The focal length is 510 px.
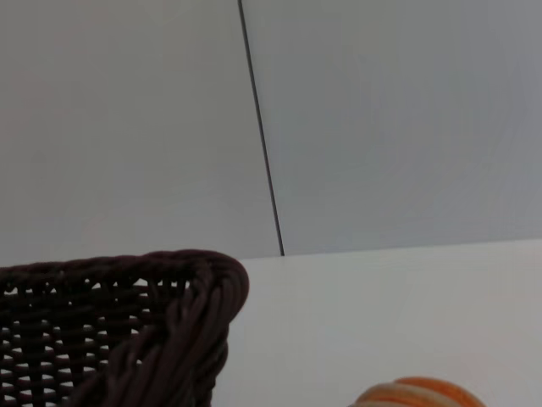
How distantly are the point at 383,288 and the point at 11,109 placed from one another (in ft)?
1.577

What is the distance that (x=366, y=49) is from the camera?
0.520 meters

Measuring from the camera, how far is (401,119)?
54.1cm

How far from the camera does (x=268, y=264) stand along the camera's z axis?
633mm

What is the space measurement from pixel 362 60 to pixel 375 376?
30.7 cm

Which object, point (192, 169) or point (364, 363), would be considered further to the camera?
point (192, 169)

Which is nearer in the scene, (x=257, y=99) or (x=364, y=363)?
(x=364, y=363)

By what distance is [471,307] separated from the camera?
472 millimetres

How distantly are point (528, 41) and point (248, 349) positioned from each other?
15.29 inches

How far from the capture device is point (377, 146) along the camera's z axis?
558 millimetres

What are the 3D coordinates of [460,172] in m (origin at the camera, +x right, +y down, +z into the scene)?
(0.196, -0.034, 0.552)

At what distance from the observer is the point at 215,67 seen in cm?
55.4

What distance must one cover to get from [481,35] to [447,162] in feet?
0.426

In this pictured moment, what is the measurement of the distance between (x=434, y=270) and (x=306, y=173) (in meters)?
0.173

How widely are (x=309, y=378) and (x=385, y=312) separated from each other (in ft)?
0.374

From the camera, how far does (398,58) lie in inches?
20.39

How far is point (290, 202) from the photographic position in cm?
60.3

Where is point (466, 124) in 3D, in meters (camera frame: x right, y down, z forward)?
(0.195, -0.083, 0.531)

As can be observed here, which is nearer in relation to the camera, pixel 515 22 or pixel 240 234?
pixel 515 22

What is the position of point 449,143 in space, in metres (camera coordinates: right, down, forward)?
(0.181, -0.064, 0.542)

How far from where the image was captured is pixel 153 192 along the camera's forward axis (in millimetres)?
627
